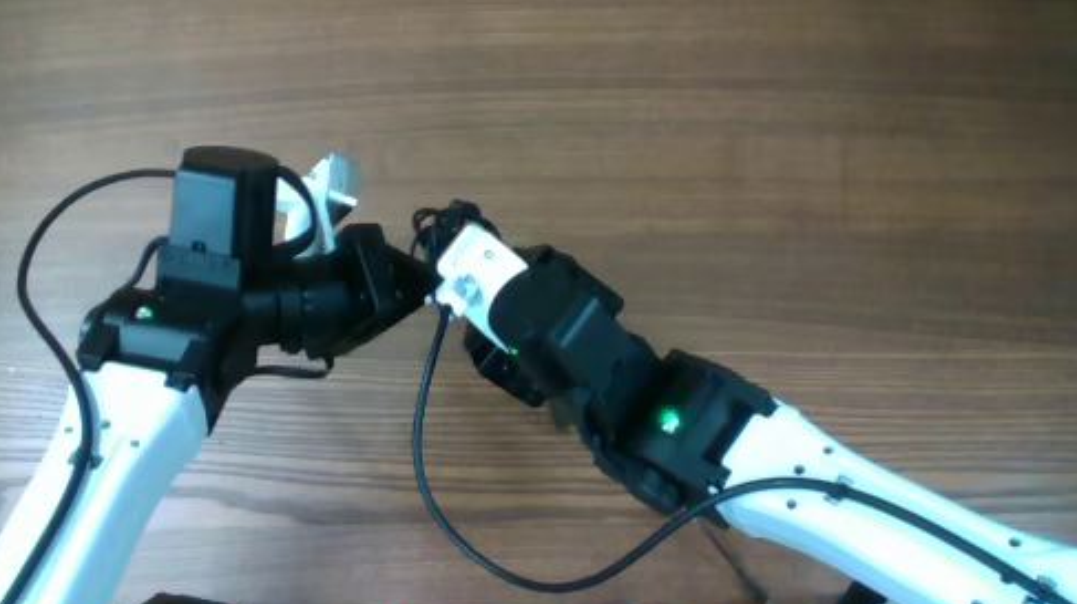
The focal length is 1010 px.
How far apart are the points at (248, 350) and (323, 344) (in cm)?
12.3
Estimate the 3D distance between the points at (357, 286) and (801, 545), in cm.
31.8
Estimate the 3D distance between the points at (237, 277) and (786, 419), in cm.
31.6
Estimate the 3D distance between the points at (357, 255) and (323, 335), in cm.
5.9
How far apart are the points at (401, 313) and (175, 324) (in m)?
0.187
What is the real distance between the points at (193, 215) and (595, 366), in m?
0.245
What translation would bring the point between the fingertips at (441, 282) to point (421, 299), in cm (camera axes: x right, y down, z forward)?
-1.3, 1.3, -3.0
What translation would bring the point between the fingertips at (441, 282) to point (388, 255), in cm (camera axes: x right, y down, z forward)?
-3.6, -1.8, -4.5
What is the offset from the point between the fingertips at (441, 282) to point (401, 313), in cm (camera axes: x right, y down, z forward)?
-2.5, 2.2, -5.9
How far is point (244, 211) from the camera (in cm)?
59.8
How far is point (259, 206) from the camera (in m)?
0.604
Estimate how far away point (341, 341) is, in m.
0.693
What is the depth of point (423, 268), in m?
0.745
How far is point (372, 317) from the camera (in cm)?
65.9
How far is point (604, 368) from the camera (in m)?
0.568
